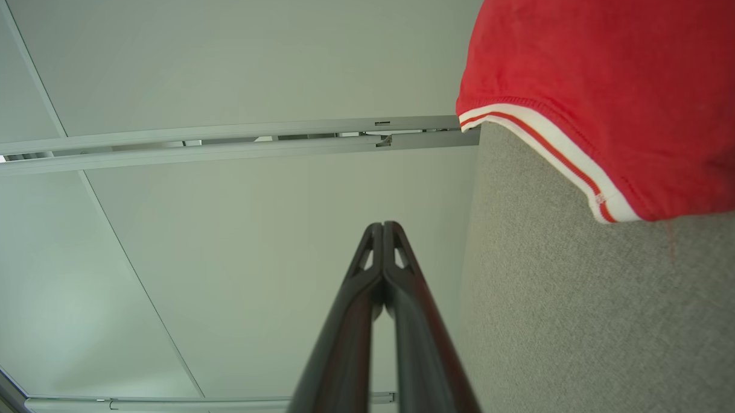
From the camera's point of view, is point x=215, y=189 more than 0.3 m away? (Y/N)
Y.
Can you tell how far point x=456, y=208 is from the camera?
0.738 m.
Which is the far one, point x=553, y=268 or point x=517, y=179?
Point x=517, y=179.
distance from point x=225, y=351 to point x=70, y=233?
0.541 m.
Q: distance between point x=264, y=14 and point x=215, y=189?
0.394 m.
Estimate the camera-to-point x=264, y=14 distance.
0.550 m.
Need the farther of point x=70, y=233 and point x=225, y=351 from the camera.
Point x=225, y=351.
